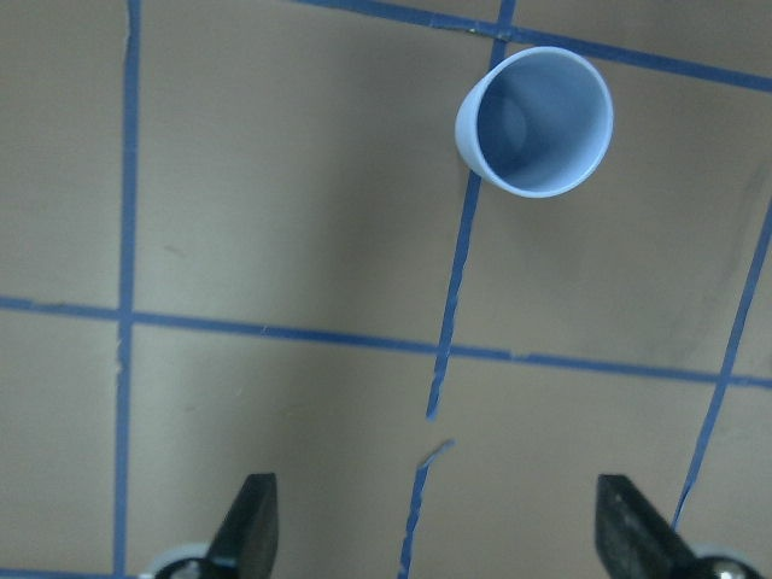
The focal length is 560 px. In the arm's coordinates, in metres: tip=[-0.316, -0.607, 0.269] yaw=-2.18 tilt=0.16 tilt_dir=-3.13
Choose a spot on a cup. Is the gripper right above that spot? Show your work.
Cup: at (534, 123)
Spot straight below the gripper: (371, 283)
Offset right in the picture ≈ 0.118 m
Offset up in the picture ≈ 0.115 m
Picture right, in the arm's axes = (cos(yaw), sin(yaw)) = (cos(-2.18), sin(-2.18)) = (-0.572, -0.820)
Picture up, in the arm's axes = (-sin(yaw), cos(yaw)) = (0.820, -0.572)
Move = offset right × picture right + offset up × picture up = 0.118 × (-0.572, -0.820) + 0.115 × (0.820, -0.572) = (0.027, -0.163) m
Target = tip + move = (-0.316, -0.607) + (0.027, -0.163) = (-0.289, -0.770) m
Length of the move = √(0.027² + (-0.163)²) = 0.165 m
Lined up (within 0.02 m)? 0.165 ≥ 0.02, so no
